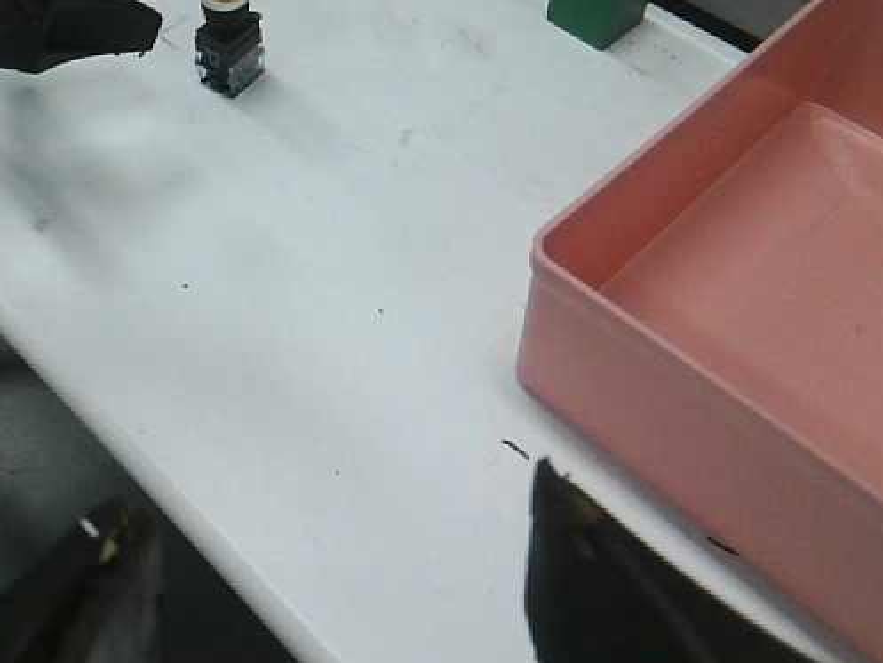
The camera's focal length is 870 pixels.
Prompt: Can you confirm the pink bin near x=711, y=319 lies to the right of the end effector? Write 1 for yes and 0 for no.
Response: 1

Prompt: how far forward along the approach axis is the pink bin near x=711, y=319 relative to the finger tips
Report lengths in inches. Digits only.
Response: 13.0

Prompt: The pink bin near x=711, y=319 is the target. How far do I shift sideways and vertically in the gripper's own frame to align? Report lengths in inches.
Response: 7.8 right, 3.6 down

